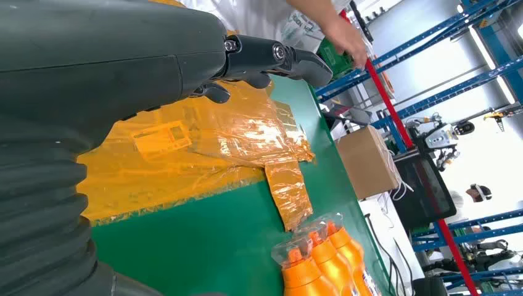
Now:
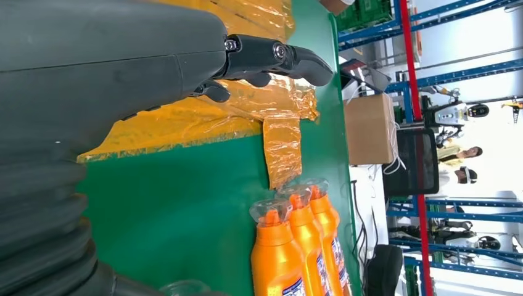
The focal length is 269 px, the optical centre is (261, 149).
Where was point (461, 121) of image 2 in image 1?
[452, 141]
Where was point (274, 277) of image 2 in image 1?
out of view
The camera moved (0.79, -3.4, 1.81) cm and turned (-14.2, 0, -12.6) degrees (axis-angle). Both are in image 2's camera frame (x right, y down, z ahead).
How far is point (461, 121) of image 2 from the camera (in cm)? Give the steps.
Same point in image 1: (452, 141)
Lens distortion: small
With the camera's turn undone = (452, 141) rotated by (14.2, 0, 12.6) degrees = (460, 117)
Parallax in y = 117 - 121 = -4 px, too small to triangulate
Estimated depth ≈ 244.9 cm
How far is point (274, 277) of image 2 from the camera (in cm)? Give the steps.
Same point in image 1: out of view, so can't triangulate
Estimated depth ≈ 32.8 cm
